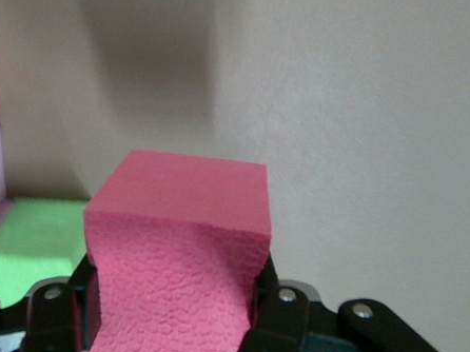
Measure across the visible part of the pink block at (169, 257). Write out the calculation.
Physical size ≈ 5.4 cm
Opposite edges: (91, 257), (266, 257)
Size in the image = 266 − 91 = 175 px
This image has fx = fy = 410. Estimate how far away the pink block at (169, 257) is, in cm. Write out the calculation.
Depth = focal length × physical size ÷ size in the image = 410 × 5.4 ÷ 175 = 12.7 cm
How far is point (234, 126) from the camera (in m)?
0.275
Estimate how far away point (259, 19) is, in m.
0.250
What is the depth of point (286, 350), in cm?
8.6
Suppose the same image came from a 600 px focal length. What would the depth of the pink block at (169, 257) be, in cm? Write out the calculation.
Depth = focal length × physical size ÷ size in the image = 600 × 5.4 ÷ 175 = 18.5 cm
